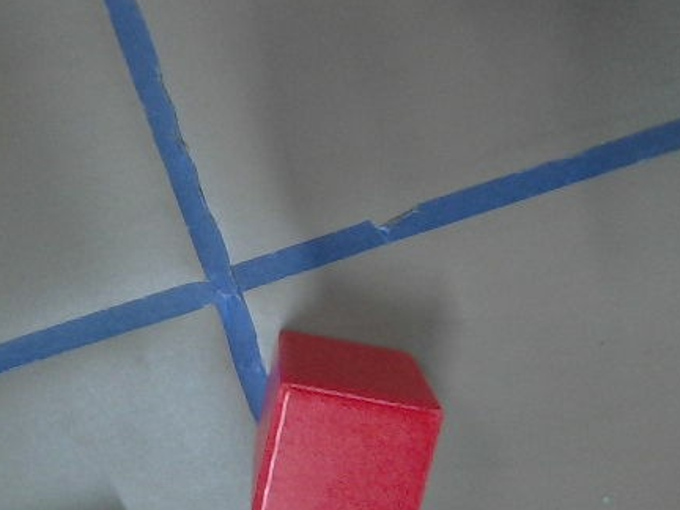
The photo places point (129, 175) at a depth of 23.5 cm.
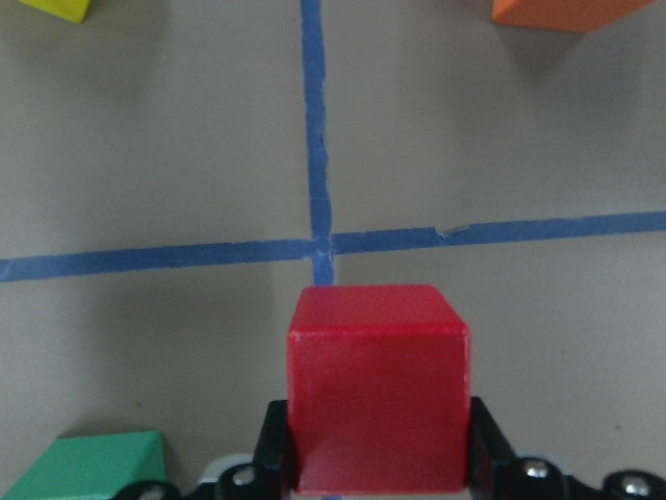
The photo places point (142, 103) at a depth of 19.4 cm.
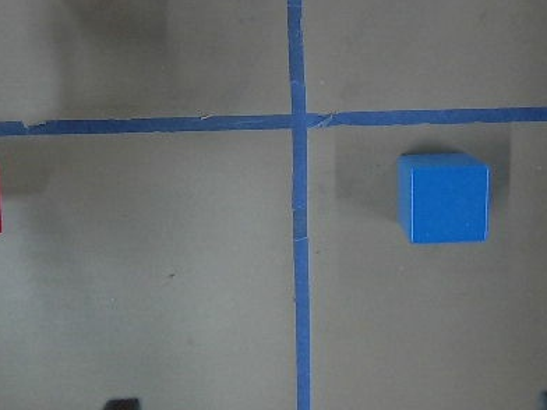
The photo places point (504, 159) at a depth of 44.4 cm.
